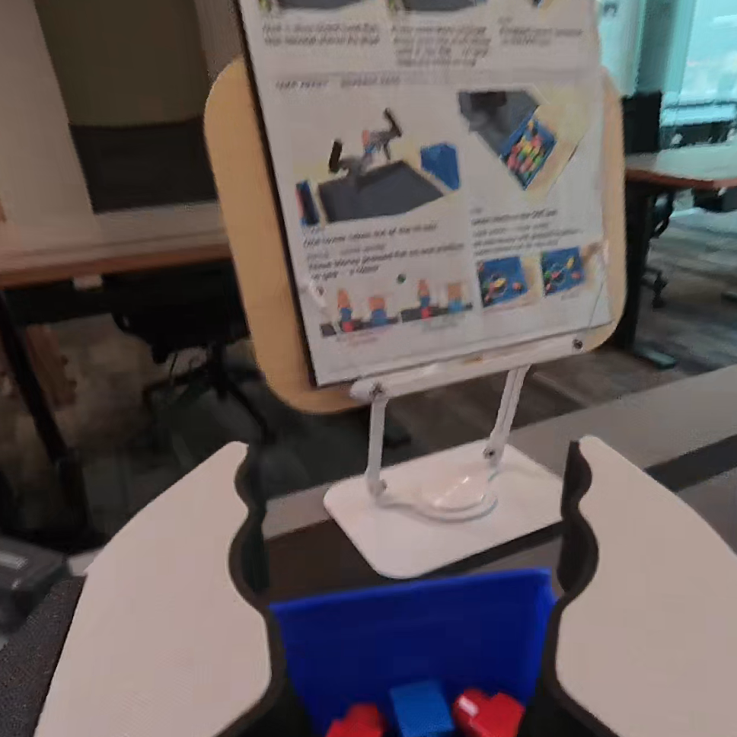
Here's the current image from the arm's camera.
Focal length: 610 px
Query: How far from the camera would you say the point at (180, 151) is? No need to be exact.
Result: 239 cm
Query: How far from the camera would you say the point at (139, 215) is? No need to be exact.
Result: 206 cm
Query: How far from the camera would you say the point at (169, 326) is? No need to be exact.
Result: 196 cm
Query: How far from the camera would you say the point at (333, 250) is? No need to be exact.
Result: 46 cm
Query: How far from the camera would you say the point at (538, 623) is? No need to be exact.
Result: 34 cm
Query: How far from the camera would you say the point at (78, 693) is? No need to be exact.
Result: 7 cm
